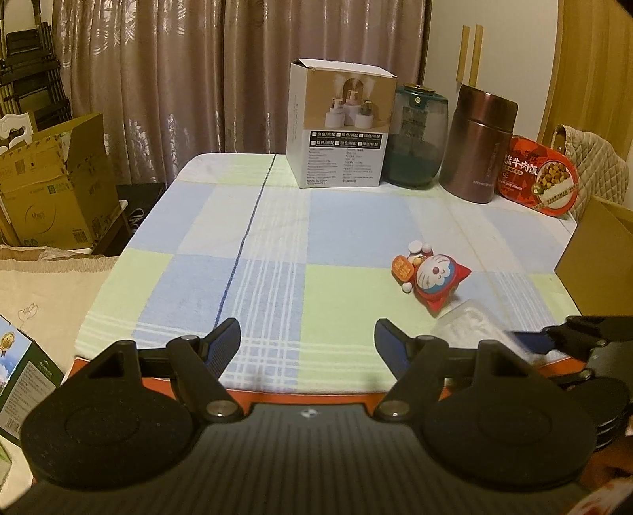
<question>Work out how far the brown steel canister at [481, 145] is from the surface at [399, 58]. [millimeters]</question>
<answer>My estimate is 1007 millimeters.</answer>
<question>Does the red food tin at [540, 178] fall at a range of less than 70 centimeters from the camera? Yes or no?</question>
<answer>yes</answer>
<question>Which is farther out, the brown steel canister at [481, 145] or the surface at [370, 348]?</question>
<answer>It would be the brown steel canister at [481, 145].</answer>
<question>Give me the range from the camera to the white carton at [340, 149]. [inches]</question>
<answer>Around 16.2 inches.</answer>
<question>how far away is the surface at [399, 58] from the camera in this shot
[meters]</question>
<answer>About 1.103 meters.</answer>
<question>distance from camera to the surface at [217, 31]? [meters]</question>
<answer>Its depth is about 0.956 meters.</answer>
